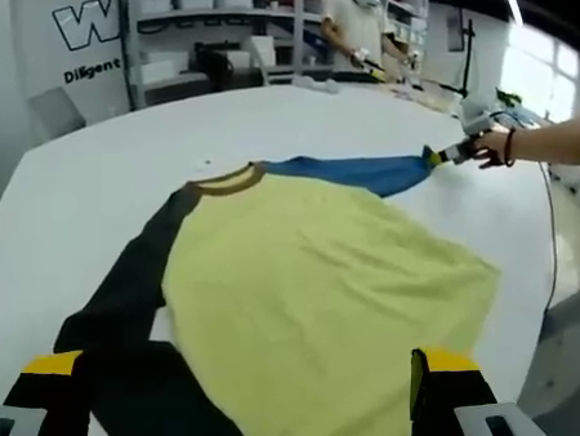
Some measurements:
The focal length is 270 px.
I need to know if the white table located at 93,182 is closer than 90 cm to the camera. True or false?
true

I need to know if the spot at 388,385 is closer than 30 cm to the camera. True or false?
true

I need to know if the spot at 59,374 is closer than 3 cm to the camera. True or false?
false

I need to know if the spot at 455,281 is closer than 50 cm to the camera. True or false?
true

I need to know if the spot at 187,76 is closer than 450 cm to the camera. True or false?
true

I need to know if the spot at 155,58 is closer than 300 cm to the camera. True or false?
true

